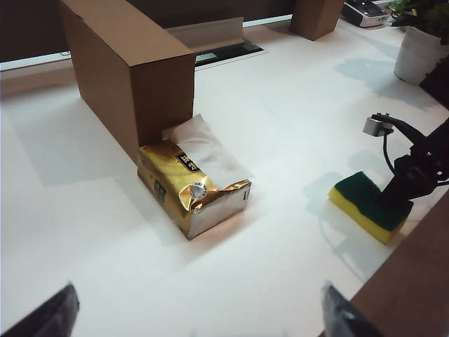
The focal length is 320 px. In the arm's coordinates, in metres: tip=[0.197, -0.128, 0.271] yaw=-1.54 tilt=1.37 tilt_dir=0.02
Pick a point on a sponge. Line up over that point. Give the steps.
Sponge: at (370, 205)
Going straight down, the gripper lands: below the image
Gap right in the image ≈ 0.228 m
Gap up in the image ≈ 0.277 m
Image right, in the arm's axes = (cos(yaw), sin(yaw)) = (cos(-1.54), sin(-1.54)) = (0.031, -1.000)
Image up, in the arm's axes = (-sin(yaw), cos(yaw)) = (1.000, 0.031)
Move = gap right × image right + gap up × image up = 0.228 × (0.031, -1.000) + 0.277 × (1.000, 0.031) = (0.284, -0.219) m
New position = tip + move = (0.197, -0.128) + (0.284, -0.219) = (0.481, -0.347) m
Distance to move = √(0.284² + (-0.219)²) = 0.359 m
Lined up before the move (within 0.02 m)? 0.359 ≥ 0.02, so no
